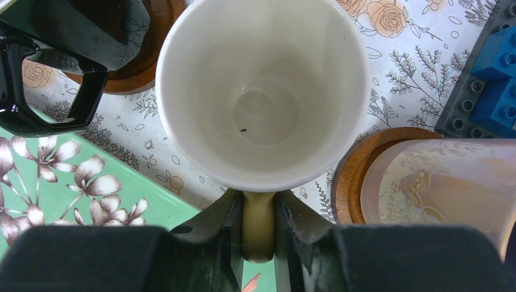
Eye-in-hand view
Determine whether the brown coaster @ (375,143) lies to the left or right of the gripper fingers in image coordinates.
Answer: right
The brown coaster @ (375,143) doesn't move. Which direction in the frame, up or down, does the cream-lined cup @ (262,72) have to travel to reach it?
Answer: down
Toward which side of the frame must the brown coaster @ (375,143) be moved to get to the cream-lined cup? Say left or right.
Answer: left
